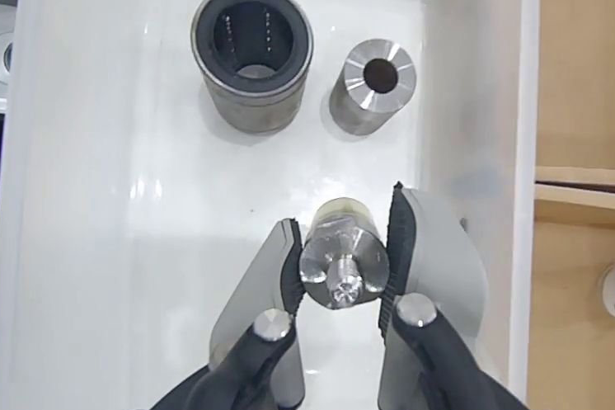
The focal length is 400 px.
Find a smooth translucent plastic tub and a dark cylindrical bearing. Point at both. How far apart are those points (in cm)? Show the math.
Smooth translucent plastic tub: at (135, 209), depth ≈ 21.9 cm
Dark cylindrical bearing: at (252, 39), depth ≈ 19.6 cm
Offset across the image ≈ 11.1 cm
Depth offset = 21.9 − 19.6 = 2.3 cm
Total distance = √(offset across the image² + depth offset²) = √(11.1² + 2.3²) = 11.3 cm
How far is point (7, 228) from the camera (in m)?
0.127
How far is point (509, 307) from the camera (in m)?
0.163
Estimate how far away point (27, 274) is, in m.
0.135
